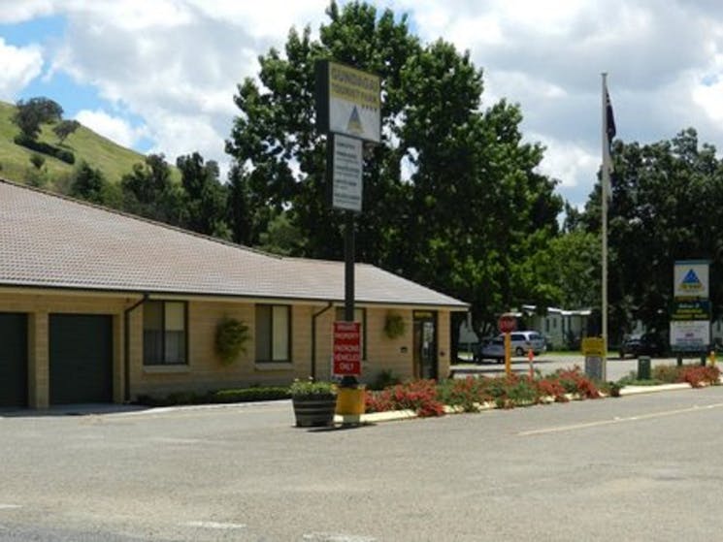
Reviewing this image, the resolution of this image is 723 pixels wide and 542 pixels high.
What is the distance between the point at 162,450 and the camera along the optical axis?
55.7 feet

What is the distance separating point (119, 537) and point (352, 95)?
576 inches

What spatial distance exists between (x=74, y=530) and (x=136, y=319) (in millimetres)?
19029

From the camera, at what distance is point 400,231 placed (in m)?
51.7

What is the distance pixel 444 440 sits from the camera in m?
18.5

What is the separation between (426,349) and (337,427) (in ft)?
67.3

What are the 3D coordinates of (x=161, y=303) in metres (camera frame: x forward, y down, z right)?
(29.59, 0.85, -5.13)

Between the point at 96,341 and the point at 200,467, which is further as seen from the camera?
the point at 96,341

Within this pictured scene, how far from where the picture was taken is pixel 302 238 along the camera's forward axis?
183ft

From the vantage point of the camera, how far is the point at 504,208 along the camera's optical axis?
2037 inches

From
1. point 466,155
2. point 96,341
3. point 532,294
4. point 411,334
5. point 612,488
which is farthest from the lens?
point 532,294

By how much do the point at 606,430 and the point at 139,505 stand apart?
1124 centimetres

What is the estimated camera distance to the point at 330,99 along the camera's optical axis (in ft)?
73.4

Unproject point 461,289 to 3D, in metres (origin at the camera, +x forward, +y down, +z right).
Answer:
(59.88, 0.96, 5.19)

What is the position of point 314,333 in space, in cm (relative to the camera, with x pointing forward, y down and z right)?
(3500, 189, -141)

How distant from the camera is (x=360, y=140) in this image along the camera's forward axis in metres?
23.1

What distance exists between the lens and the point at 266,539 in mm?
9617

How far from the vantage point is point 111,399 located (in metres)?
28.2

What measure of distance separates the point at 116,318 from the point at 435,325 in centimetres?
1609

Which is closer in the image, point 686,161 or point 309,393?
point 309,393

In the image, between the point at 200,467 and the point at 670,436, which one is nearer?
the point at 200,467

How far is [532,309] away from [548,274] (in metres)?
4.64

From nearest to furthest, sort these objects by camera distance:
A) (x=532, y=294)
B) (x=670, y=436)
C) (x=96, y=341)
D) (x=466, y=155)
(x=670, y=436), (x=96, y=341), (x=466, y=155), (x=532, y=294)
